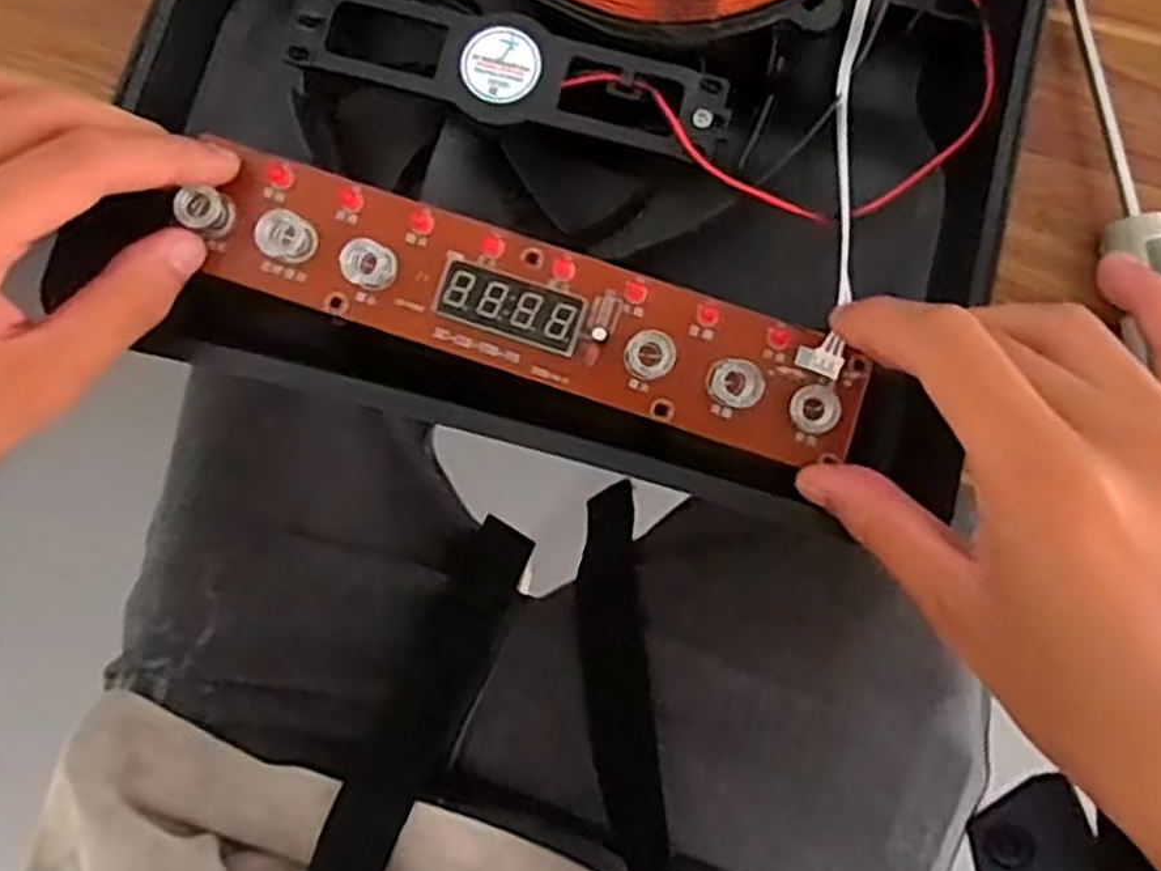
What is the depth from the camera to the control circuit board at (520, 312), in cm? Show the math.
Edges: (173, 194), (858, 418)
Actual size across the line of sight ≈ 20.7 cm
Size in pixels = sqrt((858 - 173)^2 + (418 - 194)^2) = 721 px
Focal length ≈ 940 px
Depth = focal length * actual size / size in pixels = 940 * 20.7 / 721 = 27.0 cm
